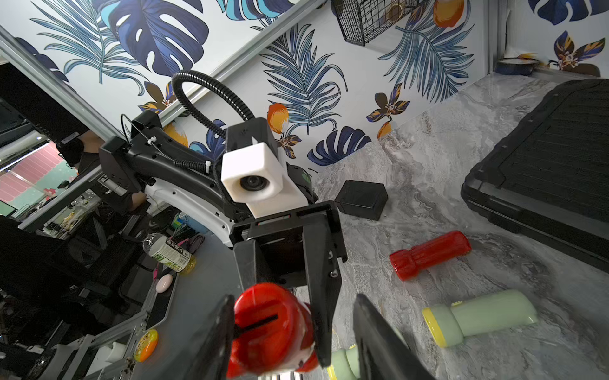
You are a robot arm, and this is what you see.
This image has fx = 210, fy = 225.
What width must the gripper clear to close on the small black box at 360,199? In metres, please. Reply in plain English. A grasp on the small black box at 360,199 requires a jaw opening of about 0.110 meters.
